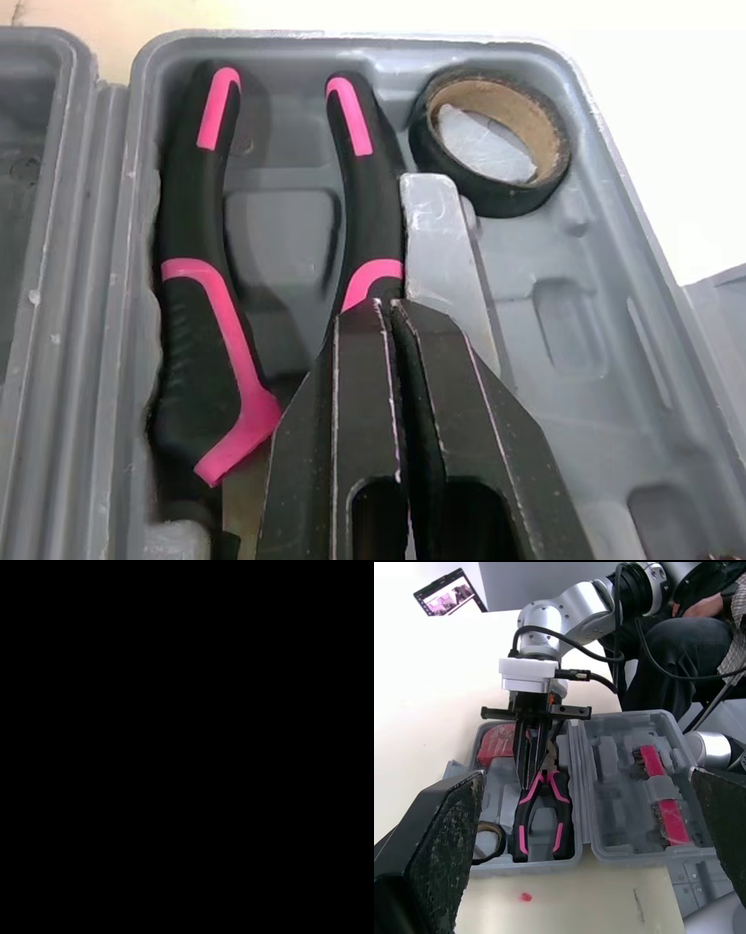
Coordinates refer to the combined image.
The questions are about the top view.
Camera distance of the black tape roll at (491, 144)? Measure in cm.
Its depth is about 13cm.

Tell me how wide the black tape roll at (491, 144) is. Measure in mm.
Something like 39mm.

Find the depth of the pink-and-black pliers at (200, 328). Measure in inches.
Depth: 4in.

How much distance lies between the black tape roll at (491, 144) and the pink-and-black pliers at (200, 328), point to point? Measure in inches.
roughly 3in

